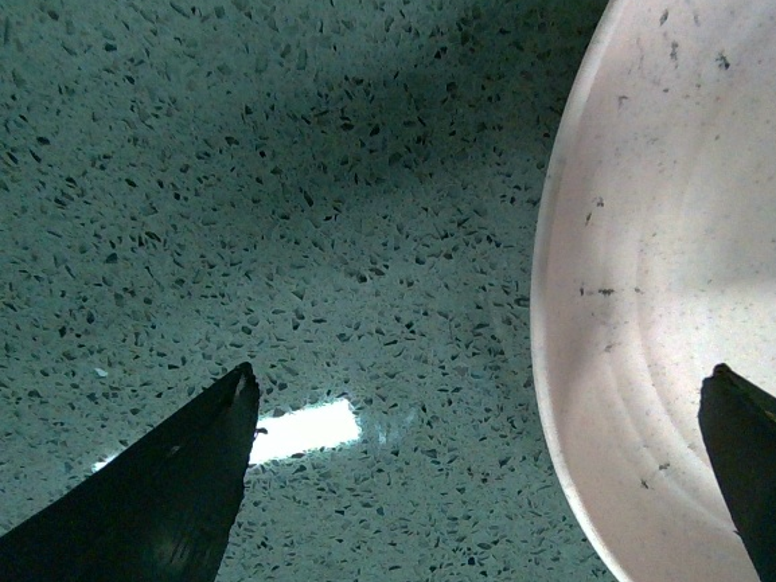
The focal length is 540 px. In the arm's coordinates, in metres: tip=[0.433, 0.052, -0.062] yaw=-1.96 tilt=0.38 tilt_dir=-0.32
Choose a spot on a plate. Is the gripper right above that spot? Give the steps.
Plate: pixel (697, 242)
Spot straight below the gripper: (468, 342)
Offset right in the picture ≈ 0.052 m
Offset up in the picture ≈ 0.027 m
Picture right, in the arm's axes = (cos(yaw), sin(yaw)) = (cos(-1.96), sin(-1.96)) = (-0.379, -0.925)
Picture up, in the arm's axes = (-sin(yaw), cos(yaw)) = (0.925, -0.379)
Move = offset right * picture right + offset up * picture up = 0.052 * (-0.379, -0.925) + 0.027 * (0.925, -0.379) = (0.005, -0.058) m
Target = tip + move = (0.433, 0.052) + (0.005, -0.058) = (0.438, -0.006) m
Length of the move = sqrt(0.005^2 + (-0.058)^2) = 0.058 m
Lined up (within 0.02 m)? 0.058 >= 0.02, so no
